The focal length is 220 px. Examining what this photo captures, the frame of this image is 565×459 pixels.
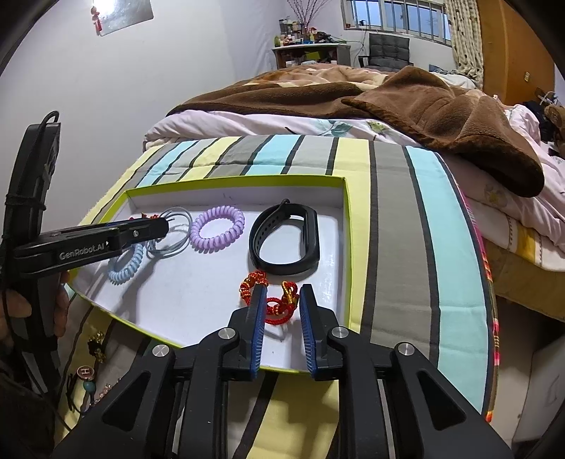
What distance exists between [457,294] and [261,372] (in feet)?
0.495

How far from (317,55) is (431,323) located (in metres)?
2.594

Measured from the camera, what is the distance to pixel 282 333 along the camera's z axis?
0.132 metres

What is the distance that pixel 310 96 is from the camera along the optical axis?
1.827 feet

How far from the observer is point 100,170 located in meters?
0.885

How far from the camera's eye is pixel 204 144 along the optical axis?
0.346m

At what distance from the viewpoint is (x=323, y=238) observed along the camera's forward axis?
17.7cm

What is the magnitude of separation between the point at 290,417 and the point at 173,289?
0.134 meters

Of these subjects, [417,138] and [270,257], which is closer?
[270,257]

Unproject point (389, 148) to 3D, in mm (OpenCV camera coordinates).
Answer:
(154, -126, 262)

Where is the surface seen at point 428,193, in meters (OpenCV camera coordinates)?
(0.159, -0.048, 0.193)

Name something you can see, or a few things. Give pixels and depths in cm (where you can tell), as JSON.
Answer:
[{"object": "striped bedspread", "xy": [406, 219], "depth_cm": 17.7}, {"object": "pale blue spiral band", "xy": [127, 265]}, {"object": "lilac spiral band", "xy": [217, 228]}, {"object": "black fitness band", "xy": [284, 240]}]

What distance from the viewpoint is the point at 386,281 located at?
0.144m

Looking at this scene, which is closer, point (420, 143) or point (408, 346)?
point (408, 346)

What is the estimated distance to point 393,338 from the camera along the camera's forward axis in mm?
116

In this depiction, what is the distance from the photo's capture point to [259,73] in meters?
1.699

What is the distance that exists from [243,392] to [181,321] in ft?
0.233

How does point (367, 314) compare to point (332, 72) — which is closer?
point (367, 314)
